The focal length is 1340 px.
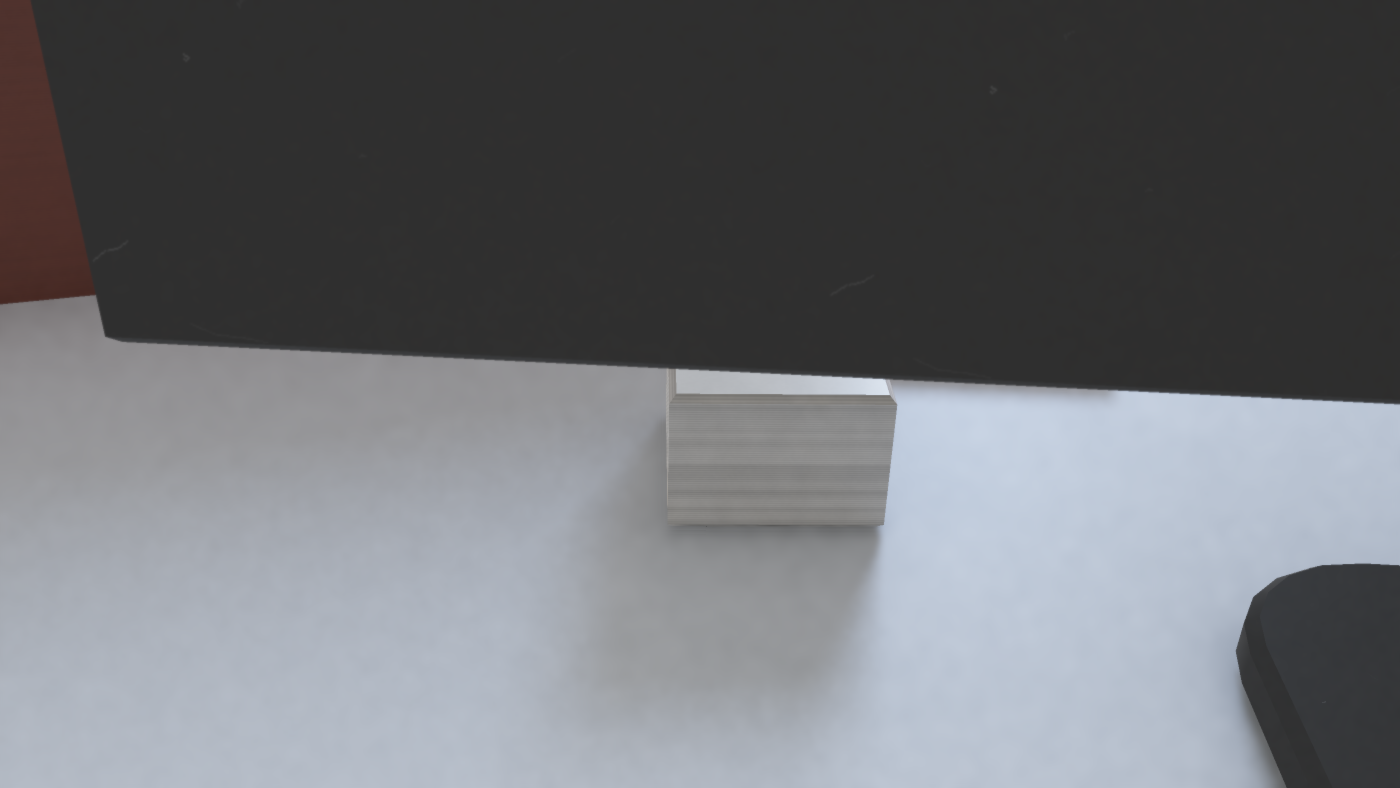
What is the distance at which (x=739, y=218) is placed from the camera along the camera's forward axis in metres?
0.113

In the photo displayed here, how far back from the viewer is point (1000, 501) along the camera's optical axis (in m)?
0.263

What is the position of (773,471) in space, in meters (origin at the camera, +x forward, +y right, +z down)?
(0.246, 0.013, 0.014)

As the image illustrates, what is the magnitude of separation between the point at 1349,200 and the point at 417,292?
7.9 centimetres

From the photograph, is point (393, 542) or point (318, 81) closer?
point (318, 81)

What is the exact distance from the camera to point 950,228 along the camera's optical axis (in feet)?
0.369

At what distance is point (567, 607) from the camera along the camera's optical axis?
0.231 metres

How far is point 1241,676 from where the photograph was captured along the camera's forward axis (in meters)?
0.216

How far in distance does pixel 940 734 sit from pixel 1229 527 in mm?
86

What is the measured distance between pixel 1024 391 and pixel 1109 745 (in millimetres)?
110

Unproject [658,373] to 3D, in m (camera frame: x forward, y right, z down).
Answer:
(0.304, -0.009, -0.005)

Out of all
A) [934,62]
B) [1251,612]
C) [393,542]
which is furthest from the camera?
[393,542]

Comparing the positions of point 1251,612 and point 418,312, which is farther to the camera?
point 1251,612

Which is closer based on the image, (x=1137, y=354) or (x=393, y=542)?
(x=1137, y=354)

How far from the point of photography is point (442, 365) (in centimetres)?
30.5

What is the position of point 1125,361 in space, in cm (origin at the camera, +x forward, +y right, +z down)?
(11.8, 3.7, -0.3)

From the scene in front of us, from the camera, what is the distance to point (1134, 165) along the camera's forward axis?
109mm

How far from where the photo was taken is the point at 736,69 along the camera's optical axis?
0.350ft

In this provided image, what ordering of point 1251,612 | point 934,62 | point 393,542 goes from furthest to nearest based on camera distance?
point 393,542, point 1251,612, point 934,62

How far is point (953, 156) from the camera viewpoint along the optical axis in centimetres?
10.9

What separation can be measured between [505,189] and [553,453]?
164 millimetres

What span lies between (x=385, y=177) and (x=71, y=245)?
9.71 inches

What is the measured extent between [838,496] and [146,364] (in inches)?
6.37
